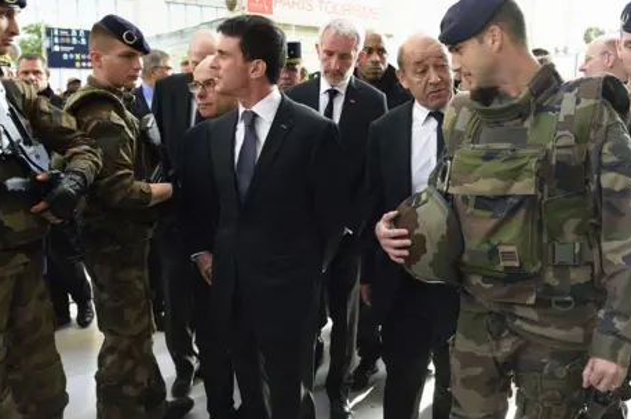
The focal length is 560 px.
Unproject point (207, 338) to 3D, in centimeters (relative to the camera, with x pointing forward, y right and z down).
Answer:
(261, -49, 59)

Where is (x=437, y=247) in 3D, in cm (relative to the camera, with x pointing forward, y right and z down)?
(155, 34, 10)

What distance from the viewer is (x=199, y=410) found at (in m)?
3.02

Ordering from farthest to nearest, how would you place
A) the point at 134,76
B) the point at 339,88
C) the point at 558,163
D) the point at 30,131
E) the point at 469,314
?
the point at 339,88
the point at 134,76
the point at 30,131
the point at 469,314
the point at 558,163

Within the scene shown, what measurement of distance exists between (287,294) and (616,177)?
3.54ft

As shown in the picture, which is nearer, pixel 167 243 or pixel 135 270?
pixel 135 270

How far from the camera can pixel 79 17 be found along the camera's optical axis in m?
21.0

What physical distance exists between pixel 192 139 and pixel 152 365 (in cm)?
99

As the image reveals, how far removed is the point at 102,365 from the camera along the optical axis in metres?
2.36

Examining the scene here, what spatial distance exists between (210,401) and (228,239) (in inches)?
37.6

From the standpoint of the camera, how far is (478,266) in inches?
60.8

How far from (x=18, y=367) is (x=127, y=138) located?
3.01 feet

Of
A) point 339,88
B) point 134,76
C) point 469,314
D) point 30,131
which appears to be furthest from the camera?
point 339,88

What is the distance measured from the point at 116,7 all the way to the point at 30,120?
22.0 m

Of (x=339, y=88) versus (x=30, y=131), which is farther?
(x=339, y=88)

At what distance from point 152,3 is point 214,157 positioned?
1301cm

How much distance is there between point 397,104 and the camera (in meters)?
3.37

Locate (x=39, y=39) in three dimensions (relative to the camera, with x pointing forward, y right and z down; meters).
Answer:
(13.49, -6.59, -4.07)

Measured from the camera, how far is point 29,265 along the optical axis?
198cm

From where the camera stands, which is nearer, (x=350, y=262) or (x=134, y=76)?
(x=134, y=76)

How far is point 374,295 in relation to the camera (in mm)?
2184

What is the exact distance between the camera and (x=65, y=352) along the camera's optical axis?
382 cm

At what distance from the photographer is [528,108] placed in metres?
1.47
